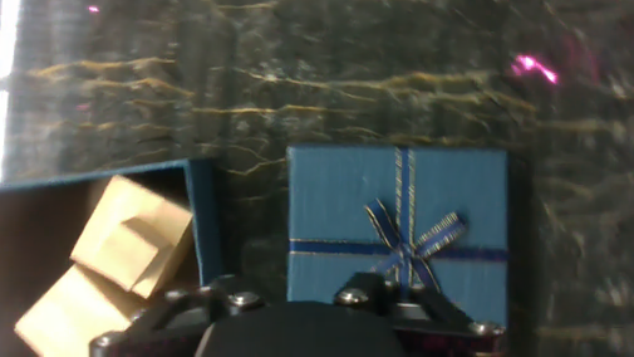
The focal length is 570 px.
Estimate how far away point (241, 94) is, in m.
0.427
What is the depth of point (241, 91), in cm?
42.7
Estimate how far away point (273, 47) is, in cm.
42.7
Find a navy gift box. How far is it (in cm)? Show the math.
Location: (398, 213)
Edges: (290, 232), (506, 236)
Size in the image = sqrt((506 - 290)^2 + (236 - 232)^2) = 216 px
True size: about 14.6 cm
Depth = focal length * true size / size in the image = 570 * 14.6 / 216 = 38.5 cm
